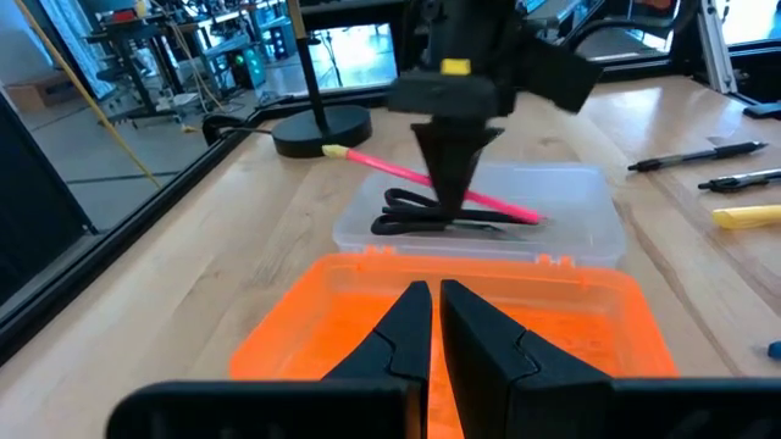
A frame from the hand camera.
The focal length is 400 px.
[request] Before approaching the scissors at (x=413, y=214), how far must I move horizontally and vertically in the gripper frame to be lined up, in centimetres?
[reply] right by 0.7 cm, down by 6.1 cm
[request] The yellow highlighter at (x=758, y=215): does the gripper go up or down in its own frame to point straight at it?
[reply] down
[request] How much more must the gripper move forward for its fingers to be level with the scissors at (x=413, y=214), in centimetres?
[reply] 24.9 cm
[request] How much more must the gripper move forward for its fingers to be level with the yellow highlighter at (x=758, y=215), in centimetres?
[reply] 18.6 cm
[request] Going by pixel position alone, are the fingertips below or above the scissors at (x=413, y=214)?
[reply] below
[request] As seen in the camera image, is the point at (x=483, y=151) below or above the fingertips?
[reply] above
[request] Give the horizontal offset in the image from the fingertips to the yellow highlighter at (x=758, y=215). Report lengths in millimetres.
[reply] right by 266 mm
